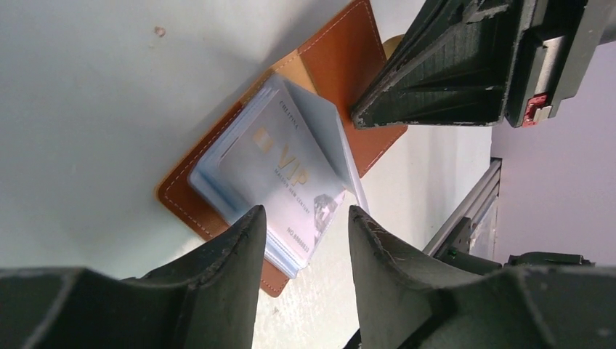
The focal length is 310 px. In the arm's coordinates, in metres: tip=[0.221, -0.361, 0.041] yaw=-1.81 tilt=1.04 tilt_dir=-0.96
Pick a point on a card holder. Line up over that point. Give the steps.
Card holder: pixel (334, 65)
Where the gripper would land: (278, 205)
Error right in the image ≈ 0.046 m
Error up in the image ≈ 0.075 m
Image right, in the arm's axes = (cos(yaw), sin(yaw)) = (cos(-1.81), sin(-1.81)) = (-0.237, -0.972)
Image up, in the arm's axes = (-sin(yaw), cos(yaw)) = (0.972, -0.237)
Move = error right * image right + error up * image up = 0.046 * (-0.237, -0.972) + 0.075 * (0.972, -0.237) = (0.062, -0.062) m
Goal = tip + move = (0.221, -0.361) + (0.062, -0.062) = (0.283, -0.423) m
Length of the move = sqrt(0.062^2 + (-0.062)^2) = 0.088 m
Lined up already (within 0.02 m)? 0.088 >= 0.02, so no
